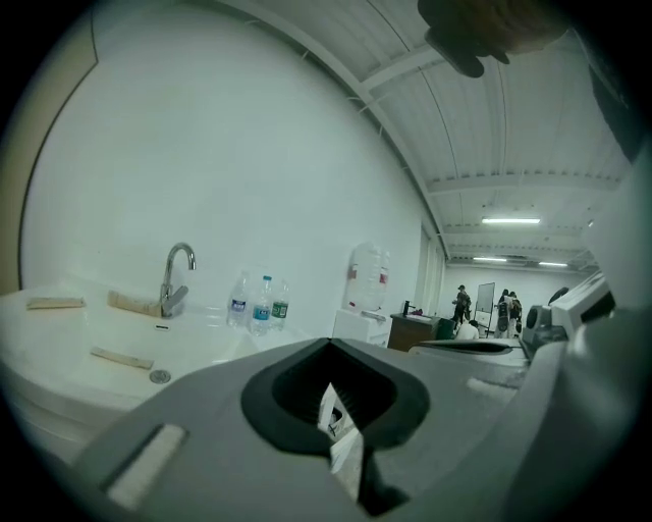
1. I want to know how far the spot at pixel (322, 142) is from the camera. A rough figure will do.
Approximately 85 cm.
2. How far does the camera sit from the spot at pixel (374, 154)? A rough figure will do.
Approximately 131 cm.
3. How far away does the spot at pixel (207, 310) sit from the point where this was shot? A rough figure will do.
Approximately 49 cm.
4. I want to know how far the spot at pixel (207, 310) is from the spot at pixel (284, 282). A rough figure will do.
Approximately 33 cm.
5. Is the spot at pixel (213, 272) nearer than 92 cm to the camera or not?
Yes.
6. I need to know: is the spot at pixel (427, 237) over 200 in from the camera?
No.
